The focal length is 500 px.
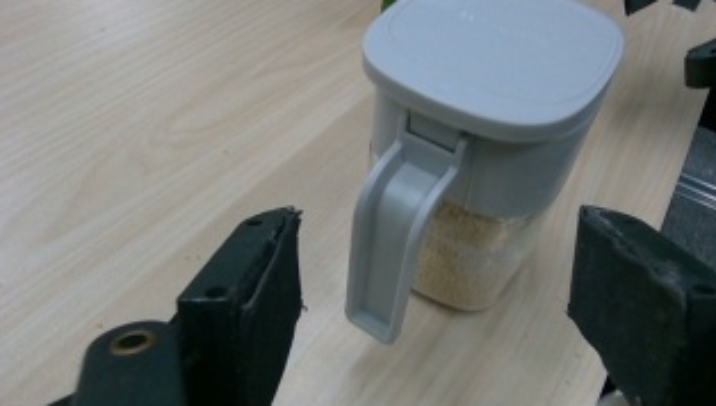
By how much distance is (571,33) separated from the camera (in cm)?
16.4

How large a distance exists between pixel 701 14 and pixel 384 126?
43.9cm

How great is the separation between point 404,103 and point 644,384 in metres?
0.097

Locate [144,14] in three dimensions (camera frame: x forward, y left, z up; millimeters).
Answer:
(374, 154, 137)

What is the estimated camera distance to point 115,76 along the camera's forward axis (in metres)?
0.322

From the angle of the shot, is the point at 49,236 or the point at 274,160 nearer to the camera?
the point at 49,236

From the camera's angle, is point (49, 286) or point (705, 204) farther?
point (705, 204)

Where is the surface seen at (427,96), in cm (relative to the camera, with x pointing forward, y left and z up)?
(13.9, -2.0, 3.0)

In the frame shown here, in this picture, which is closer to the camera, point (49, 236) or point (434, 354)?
point (434, 354)

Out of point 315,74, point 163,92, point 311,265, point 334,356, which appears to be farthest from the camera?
point 315,74

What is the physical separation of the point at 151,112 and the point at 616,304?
28.2 centimetres

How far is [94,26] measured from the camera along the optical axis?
1.184 feet

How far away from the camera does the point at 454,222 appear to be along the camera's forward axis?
0.580 feet

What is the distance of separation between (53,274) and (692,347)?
23.9 cm

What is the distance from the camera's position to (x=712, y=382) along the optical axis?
0.066m

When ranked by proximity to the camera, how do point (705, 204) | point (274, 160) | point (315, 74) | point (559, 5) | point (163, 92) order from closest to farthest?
point (559, 5)
point (274, 160)
point (163, 92)
point (315, 74)
point (705, 204)

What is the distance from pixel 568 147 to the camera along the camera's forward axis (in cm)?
15.4

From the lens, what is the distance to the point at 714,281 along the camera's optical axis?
67mm

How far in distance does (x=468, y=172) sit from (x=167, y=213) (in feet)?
0.525

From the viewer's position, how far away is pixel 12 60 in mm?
328

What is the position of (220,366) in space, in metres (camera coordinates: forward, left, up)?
(0.072, 0.020, -0.023)

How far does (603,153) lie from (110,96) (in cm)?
30.1

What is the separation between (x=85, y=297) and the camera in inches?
8.59
